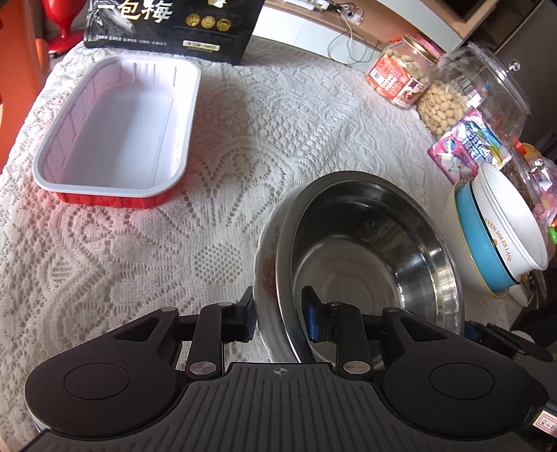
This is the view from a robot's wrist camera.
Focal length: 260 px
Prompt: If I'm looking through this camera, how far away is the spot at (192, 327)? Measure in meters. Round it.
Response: 0.09 m.

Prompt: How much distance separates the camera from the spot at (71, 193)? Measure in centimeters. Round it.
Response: 13 cm.

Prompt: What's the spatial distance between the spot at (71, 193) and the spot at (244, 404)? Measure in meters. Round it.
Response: 0.17 m.

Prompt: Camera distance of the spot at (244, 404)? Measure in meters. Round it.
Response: 0.05 m.

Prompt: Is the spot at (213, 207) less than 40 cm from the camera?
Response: Yes.

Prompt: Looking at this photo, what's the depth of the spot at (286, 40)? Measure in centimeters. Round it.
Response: 132 cm.

